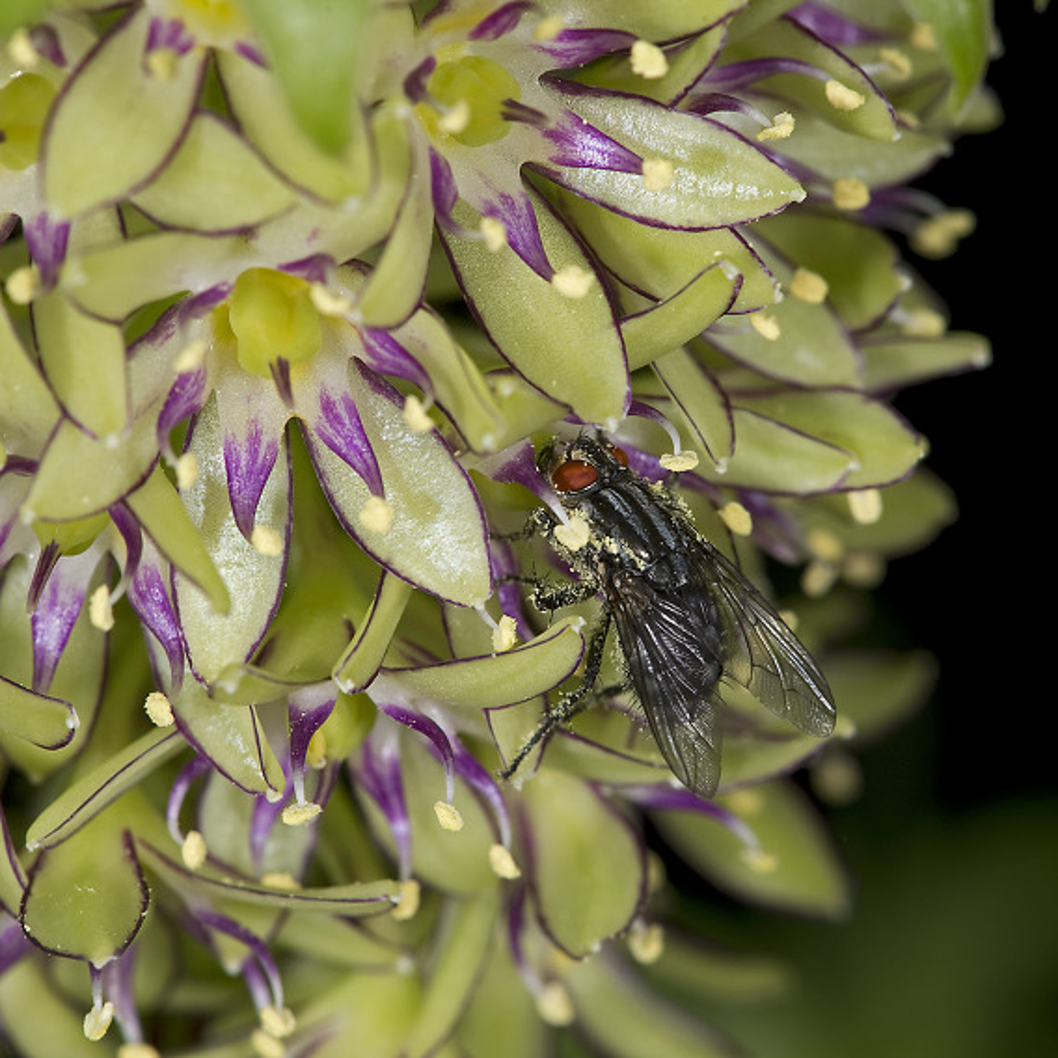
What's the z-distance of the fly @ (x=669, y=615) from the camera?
3 inches from the camera.

